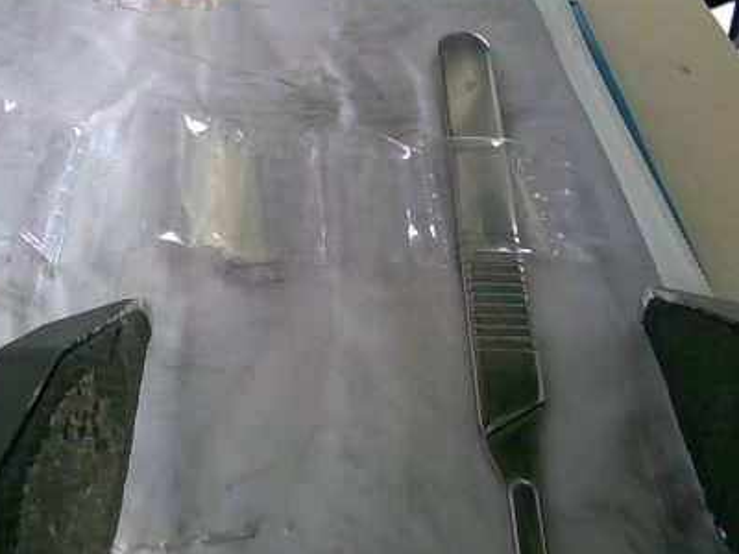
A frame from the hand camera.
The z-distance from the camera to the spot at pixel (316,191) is 0.126 m.
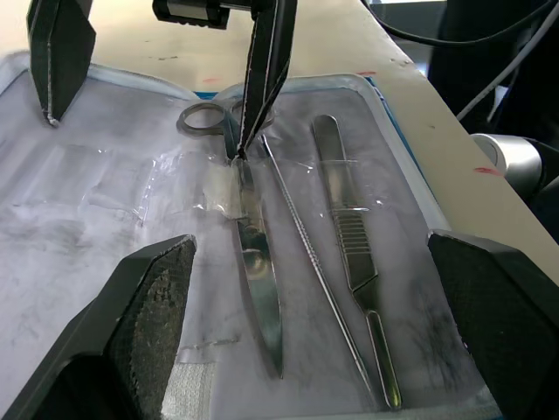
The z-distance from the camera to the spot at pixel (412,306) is 0.097 m.
